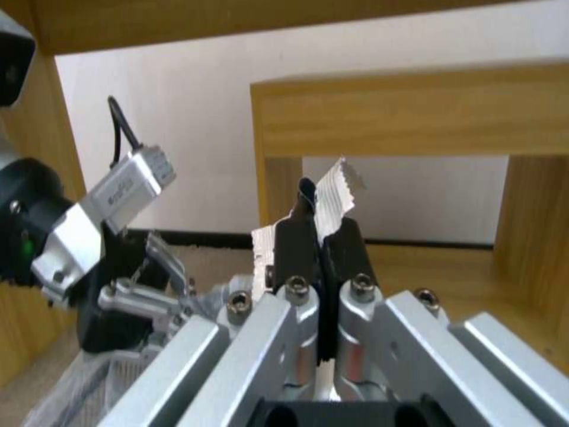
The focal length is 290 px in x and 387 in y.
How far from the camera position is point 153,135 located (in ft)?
3.315

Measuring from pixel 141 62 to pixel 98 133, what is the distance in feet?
0.956

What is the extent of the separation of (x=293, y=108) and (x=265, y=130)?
52mm

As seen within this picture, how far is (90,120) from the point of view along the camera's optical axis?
1.044 meters

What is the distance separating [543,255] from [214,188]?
0.902 meters

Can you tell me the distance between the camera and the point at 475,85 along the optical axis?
36.8 cm

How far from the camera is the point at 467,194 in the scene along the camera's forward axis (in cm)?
86.3

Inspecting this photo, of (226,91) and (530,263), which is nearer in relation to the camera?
(530,263)

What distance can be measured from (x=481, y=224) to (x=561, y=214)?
0.369 metres

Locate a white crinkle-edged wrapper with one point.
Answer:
(333,198)

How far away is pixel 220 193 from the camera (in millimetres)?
1020

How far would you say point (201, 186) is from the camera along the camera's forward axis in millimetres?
1027

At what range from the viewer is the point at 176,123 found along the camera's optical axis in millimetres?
976

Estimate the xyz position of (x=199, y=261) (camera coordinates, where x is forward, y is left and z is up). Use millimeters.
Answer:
(1013, 302, -126)

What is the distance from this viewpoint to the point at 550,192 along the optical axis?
55.1 centimetres

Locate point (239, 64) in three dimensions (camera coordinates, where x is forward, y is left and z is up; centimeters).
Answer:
(87.5, 13.8, 34.4)

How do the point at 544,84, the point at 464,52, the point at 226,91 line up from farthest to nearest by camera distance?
the point at 226,91 > the point at 464,52 > the point at 544,84

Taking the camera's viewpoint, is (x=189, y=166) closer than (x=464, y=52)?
No
